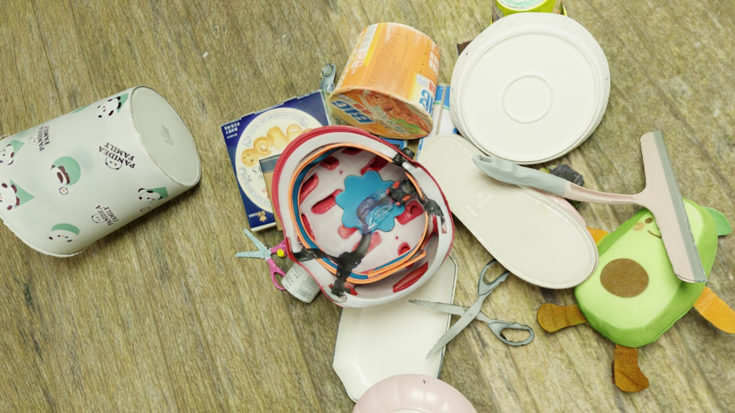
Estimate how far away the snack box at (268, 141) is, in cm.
83.5
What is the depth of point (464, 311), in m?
0.71
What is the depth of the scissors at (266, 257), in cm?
86.4
